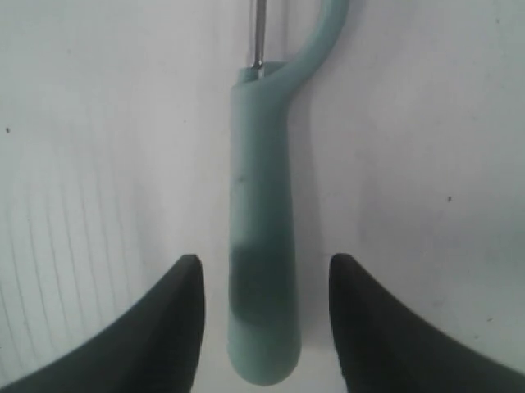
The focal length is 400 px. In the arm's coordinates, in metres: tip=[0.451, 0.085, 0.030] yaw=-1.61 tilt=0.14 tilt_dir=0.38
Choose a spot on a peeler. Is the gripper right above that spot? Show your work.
Peeler: pixel (261, 205)
Spot straight below the gripper: (267, 281)
Error right in the picture ≈ -0.003 m
Error up in the picture ≈ 0.024 m
Picture right, in the arm's axes = (cos(yaw), sin(yaw)) = (cos(-1.61), sin(-1.61)) = (-0.039, -0.999)
Picture up, in the arm's axes = (-sin(yaw), cos(yaw)) = (0.999, -0.039)
Move = error right × picture right + error up × picture up = -0.003 × (-0.039, -0.999) + 0.024 × (0.999, -0.039) = (0.024, 0.002) m
Goal = tip + move = (0.451, 0.085) + (0.024, 0.002) = (0.475, 0.087) m
Distance to move = √(0.024² + 0.002²) = 0.024 m
Lined up (within 0.02 m)? 0.024 ≥ 0.02, so no
